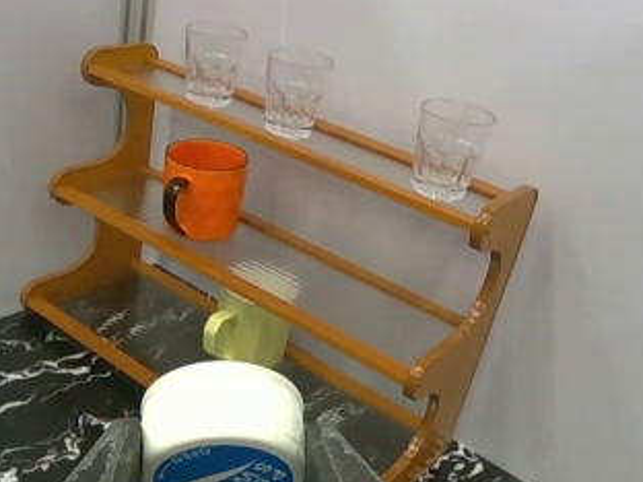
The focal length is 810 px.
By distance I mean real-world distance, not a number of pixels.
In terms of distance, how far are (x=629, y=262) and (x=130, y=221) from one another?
19.26 inches

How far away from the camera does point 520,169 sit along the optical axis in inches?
30.11

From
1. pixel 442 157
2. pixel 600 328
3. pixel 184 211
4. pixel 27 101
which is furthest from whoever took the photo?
pixel 27 101

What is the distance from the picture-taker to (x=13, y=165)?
3.093 ft

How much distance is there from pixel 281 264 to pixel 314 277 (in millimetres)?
42

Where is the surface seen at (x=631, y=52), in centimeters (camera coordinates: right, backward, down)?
(24.3, -68.5, -14.7)

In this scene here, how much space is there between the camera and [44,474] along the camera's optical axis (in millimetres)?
714

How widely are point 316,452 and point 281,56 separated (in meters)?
0.692

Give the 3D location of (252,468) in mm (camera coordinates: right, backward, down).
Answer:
(-11, -131, 38)

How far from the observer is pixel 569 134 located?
73.1 centimetres

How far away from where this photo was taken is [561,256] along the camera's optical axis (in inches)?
29.97

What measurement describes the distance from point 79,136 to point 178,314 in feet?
0.834

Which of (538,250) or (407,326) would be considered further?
(407,326)

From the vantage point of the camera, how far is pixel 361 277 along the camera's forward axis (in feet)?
2.857

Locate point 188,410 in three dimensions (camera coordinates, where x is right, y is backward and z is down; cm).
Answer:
(-2.2, -12.9, 2.8)

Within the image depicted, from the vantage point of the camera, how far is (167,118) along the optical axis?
3.252ft

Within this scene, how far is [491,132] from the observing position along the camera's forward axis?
2.286ft

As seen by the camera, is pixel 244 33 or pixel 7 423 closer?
pixel 7 423

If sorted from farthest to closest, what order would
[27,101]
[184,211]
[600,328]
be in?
[27,101] → [184,211] → [600,328]

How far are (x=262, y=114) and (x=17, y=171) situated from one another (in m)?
0.319

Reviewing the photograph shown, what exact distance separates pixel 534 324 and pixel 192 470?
703mm

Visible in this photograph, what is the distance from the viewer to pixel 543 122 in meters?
0.741

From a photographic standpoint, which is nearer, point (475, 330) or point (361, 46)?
point (475, 330)
